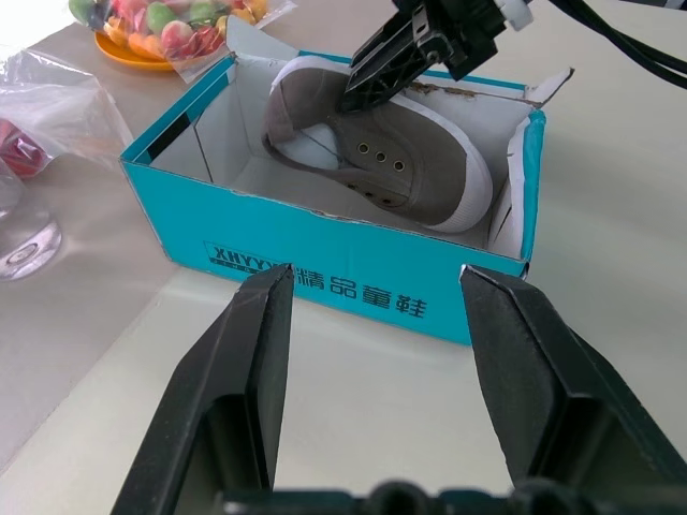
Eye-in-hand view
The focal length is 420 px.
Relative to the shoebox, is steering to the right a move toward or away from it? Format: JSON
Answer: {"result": "away from"}
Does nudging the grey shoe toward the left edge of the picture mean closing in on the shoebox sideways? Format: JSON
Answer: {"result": "yes"}
